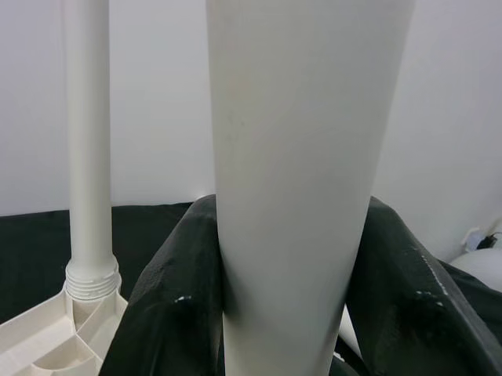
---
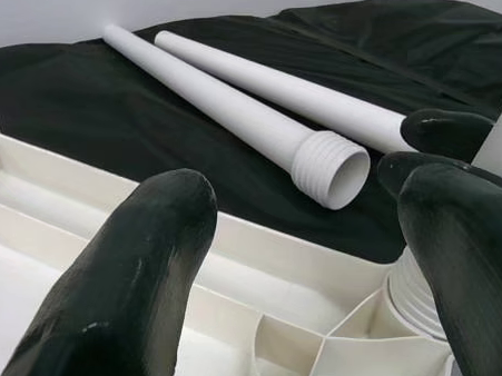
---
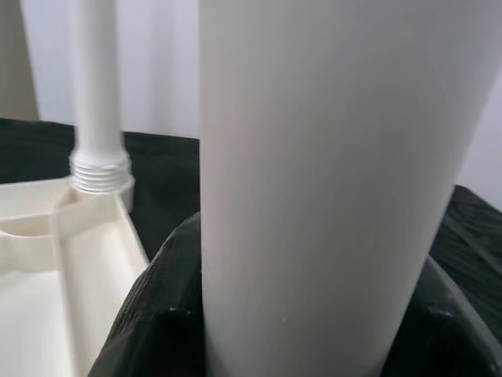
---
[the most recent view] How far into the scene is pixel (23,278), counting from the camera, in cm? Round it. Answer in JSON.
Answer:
{"result_cm": 30}
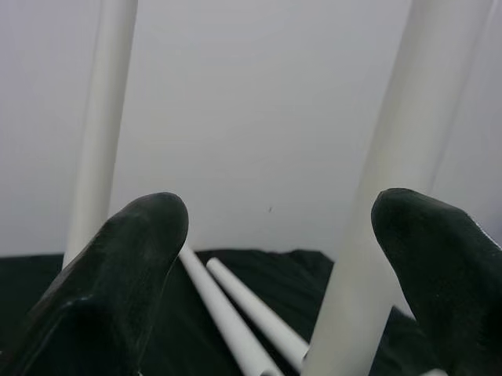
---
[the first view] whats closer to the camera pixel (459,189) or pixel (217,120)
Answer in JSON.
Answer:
{"result": "pixel (217,120)"}
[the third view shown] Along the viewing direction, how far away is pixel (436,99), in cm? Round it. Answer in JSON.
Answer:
{"result_cm": 5}
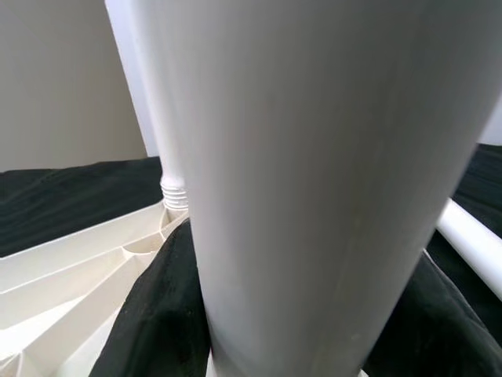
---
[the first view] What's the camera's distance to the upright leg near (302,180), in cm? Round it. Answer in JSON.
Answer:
{"result_cm": 6}
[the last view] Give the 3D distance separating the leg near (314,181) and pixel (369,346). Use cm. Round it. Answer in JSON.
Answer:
{"result_cm": 4}
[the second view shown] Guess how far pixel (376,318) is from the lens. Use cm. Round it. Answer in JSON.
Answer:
{"result_cm": 25}
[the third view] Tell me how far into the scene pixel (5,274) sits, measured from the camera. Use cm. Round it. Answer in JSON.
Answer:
{"result_cm": 30}
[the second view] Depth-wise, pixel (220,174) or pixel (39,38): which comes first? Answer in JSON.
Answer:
{"result": "pixel (220,174)"}
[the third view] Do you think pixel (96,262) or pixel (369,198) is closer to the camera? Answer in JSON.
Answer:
{"result": "pixel (369,198)"}
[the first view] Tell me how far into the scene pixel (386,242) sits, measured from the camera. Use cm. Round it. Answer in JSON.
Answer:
{"result_cm": 6}
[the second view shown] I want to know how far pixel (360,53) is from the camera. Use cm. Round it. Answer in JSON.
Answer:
{"result_cm": 75}
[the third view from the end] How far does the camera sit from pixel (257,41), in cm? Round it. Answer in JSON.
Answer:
{"result_cm": 5}
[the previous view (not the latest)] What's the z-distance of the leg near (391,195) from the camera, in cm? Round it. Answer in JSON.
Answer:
{"result_cm": 9}
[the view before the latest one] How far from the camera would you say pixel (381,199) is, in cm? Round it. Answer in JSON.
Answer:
{"result_cm": 10}
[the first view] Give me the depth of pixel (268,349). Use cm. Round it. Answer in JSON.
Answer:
{"result_cm": 7}
